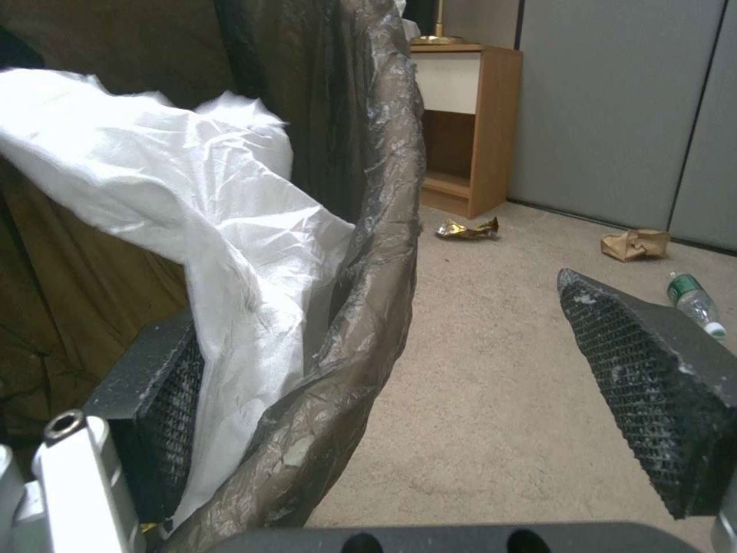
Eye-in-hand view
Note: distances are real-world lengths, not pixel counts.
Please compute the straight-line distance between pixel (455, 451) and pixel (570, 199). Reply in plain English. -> 105.9 centimetres or so.
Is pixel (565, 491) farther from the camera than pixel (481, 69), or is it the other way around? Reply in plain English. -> Pixel (481, 69), I'd say.
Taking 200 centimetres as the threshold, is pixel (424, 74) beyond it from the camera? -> Nope
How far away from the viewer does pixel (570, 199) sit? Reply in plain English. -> It's about 133.5 centimetres away.
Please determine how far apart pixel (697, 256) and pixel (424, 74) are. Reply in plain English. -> Best guess: 95.6 centimetres.
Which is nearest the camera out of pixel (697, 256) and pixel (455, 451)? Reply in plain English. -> Going with pixel (455, 451).
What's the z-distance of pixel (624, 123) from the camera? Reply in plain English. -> Around 113.9 centimetres.
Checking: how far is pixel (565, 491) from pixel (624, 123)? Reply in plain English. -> Roughly 99.1 centimetres.
